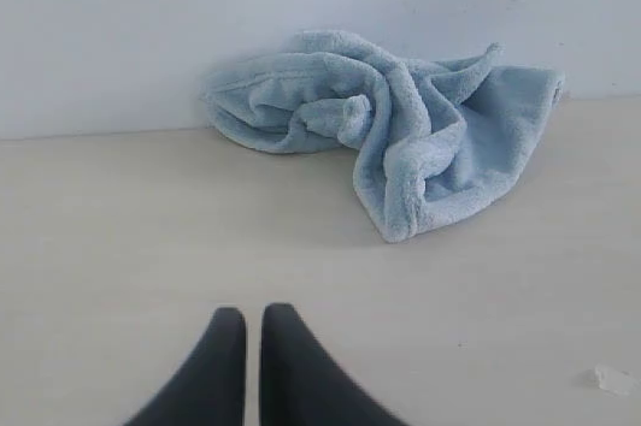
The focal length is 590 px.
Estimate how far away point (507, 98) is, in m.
0.499
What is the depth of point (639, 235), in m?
0.450
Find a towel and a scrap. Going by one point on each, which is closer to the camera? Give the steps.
Towel: pixel (400, 124), depth ≈ 47.9 cm
Scrap: pixel (611, 377), depth ≈ 34.0 cm
Comparison: 34.0 < 47.9
Answer: scrap
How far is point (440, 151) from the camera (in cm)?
44.4
